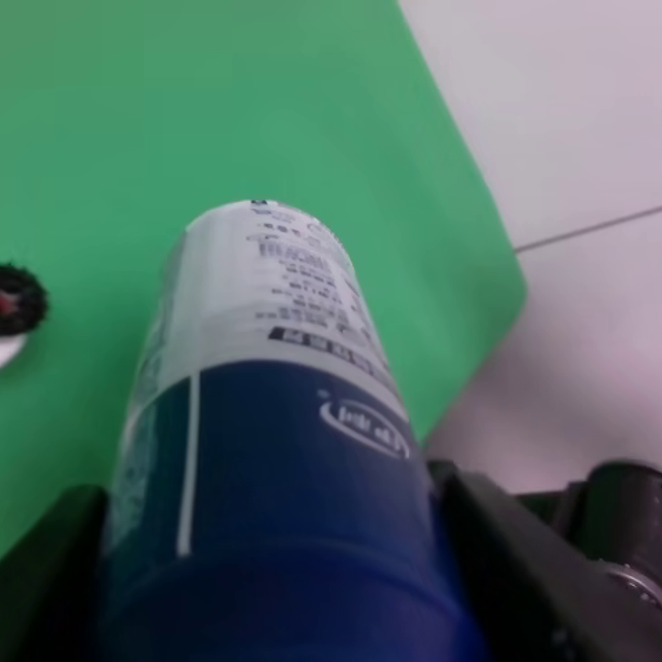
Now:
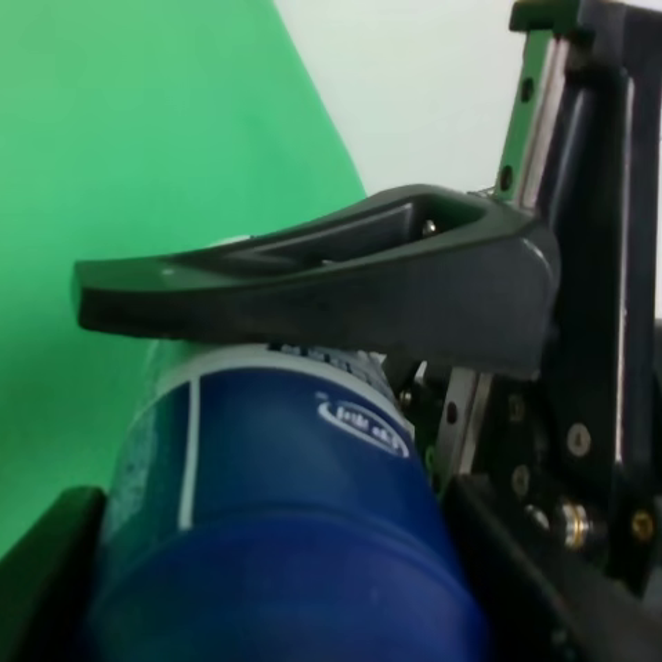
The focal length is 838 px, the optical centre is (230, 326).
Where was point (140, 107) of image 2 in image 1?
[303, 143]
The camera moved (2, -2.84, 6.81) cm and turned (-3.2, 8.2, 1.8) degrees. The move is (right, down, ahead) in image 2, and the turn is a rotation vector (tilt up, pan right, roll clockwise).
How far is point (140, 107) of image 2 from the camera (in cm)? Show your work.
Same point in image 1: (303, 143)
Lens distortion: small
Corrected for the turn = (303, 143) rotated by (3.2, -8.2, -1.8) degrees = (176, 93)
Shift in x = 176 − 140 = 36 px
Pixels from centre = 176 − 230 = -54 px
Depth = (focal length × move right − pixels from centre × move ahead) / shift = (838 × 2 − (-54) × 6.81) / 36 = (1676 − (-367.74)) / 36 = 2043.74 / 36 = 56.8 cm
